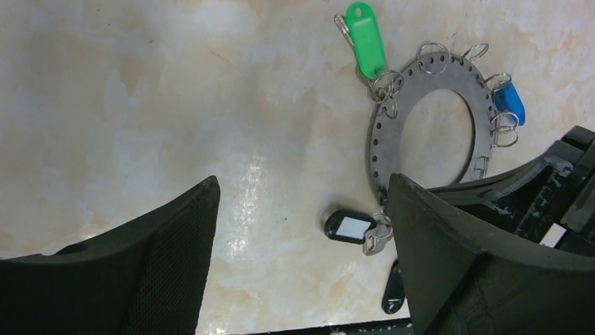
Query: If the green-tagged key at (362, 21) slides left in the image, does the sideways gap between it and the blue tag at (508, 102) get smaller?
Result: no
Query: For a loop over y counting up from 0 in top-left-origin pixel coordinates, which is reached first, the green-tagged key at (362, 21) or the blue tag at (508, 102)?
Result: the green-tagged key
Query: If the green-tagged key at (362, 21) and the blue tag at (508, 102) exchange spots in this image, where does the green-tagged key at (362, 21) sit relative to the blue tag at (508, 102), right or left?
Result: right
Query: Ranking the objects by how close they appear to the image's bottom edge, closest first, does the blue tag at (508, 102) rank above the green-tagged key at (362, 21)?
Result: yes
